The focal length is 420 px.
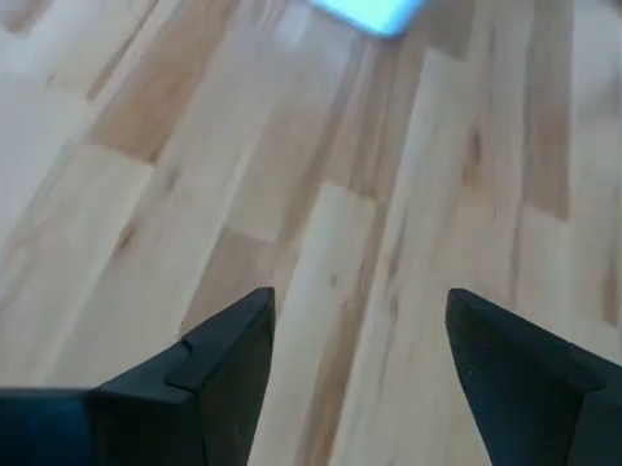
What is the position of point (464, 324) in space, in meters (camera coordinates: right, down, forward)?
(0.035, 0.021, 0.093)

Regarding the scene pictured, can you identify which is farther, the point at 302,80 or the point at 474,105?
the point at 474,105

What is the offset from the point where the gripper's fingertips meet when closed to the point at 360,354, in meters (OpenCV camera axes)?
(0.011, 0.042, 0.105)

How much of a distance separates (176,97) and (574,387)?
0.234 meters

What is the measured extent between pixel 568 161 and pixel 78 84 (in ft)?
1.073

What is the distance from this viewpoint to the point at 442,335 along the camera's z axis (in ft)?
0.749

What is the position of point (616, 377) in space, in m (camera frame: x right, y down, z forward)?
(0.046, 0.022, 0.061)

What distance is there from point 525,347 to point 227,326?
0.055 meters

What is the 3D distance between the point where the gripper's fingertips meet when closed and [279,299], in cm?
10.9

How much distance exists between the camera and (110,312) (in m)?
0.192

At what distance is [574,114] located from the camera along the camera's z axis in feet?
1.074

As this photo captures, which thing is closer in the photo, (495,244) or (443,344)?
(443,344)

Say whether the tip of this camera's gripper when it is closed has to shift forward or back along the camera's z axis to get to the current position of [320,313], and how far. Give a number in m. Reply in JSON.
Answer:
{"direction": "forward", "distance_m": 0.106}

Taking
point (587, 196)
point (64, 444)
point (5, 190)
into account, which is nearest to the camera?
point (64, 444)

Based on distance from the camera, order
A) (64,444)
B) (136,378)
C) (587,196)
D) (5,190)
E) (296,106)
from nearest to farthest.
1. (64,444)
2. (136,378)
3. (5,190)
4. (296,106)
5. (587,196)

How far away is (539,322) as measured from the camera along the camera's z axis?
0.248 metres

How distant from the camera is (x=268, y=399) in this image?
0.196 m

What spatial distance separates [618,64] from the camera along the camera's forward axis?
0.366 m

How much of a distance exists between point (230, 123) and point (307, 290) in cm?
10.4

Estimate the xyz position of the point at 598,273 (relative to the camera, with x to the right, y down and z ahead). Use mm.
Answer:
(197, 28, 277)

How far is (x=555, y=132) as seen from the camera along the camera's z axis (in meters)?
0.314

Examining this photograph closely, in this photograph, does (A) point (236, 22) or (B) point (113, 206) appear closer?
(B) point (113, 206)

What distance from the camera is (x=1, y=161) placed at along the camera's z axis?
0.657 feet

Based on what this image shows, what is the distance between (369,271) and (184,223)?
0.100 metres

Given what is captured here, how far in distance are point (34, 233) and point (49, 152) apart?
0.041m

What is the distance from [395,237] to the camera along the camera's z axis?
9.49 inches

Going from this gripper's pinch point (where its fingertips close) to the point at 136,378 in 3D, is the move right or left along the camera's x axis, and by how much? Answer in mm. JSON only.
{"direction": "left", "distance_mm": 41}
